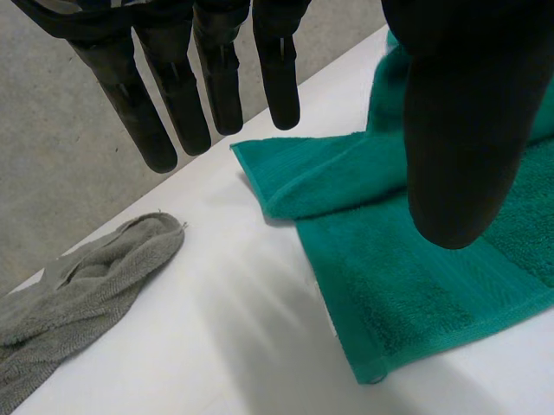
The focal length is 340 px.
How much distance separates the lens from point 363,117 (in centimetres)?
43.3

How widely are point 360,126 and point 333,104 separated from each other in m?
0.13

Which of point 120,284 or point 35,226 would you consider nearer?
point 120,284

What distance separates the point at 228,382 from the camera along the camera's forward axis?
0.22 meters

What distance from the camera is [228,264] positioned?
1.056 feet

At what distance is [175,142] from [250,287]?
492 mm

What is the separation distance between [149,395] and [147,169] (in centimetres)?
51.5

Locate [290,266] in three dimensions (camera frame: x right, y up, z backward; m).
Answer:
(0.010, -0.046, -0.276)

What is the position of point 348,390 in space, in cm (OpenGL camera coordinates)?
(3.7, -9.4, -17.6)

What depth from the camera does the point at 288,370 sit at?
20.2 centimetres

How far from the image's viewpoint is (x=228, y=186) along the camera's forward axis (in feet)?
1.57

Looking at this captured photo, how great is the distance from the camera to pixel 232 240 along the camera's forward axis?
352 mm

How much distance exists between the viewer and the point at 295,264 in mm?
275

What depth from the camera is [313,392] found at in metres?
0.18

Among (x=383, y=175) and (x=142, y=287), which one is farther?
(x=142, y=287)

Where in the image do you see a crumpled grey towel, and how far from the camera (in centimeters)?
(79,295), 34.8 centimeters

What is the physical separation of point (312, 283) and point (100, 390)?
0.621ft

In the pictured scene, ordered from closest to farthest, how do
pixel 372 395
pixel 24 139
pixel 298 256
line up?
pixel 372 395 → pixel 298 256 → pixel 24 139
